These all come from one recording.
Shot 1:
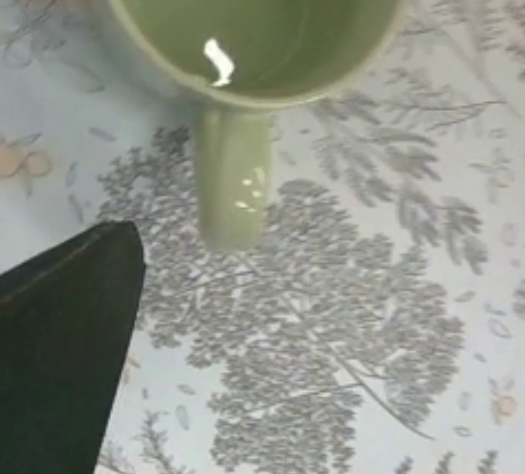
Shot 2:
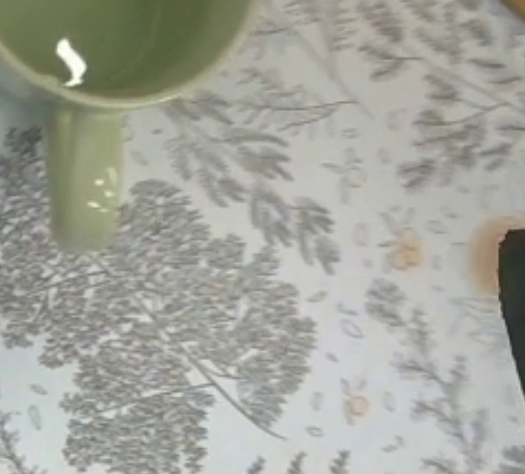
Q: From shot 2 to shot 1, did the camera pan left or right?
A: left
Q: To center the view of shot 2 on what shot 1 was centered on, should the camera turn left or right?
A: left
